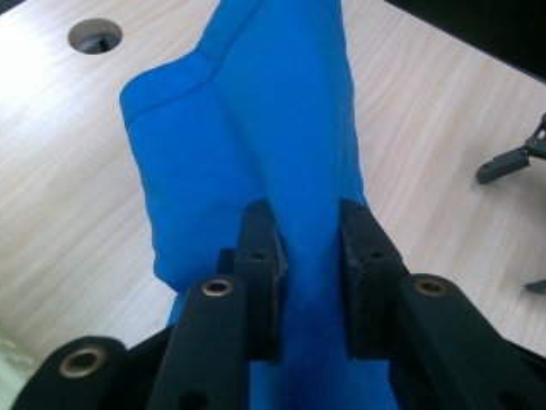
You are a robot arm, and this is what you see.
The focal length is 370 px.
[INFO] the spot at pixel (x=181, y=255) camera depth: 14 cm
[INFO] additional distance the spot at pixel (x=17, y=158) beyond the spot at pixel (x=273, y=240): 20 cm
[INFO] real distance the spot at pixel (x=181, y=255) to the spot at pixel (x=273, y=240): 7 cm
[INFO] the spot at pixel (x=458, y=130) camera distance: 35 cm
